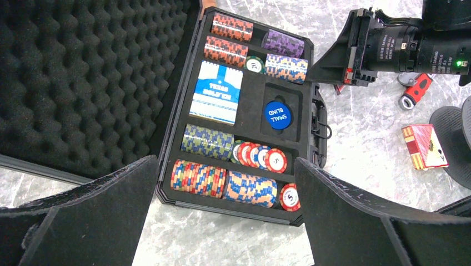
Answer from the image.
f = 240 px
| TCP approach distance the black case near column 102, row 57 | 14 cm. |
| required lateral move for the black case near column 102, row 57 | Left. |
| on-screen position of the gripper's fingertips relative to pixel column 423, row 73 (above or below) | Below. |
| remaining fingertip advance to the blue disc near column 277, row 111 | 20 cm. |
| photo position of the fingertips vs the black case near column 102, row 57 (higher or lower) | Lower. |
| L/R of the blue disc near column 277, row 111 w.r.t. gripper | Right. |
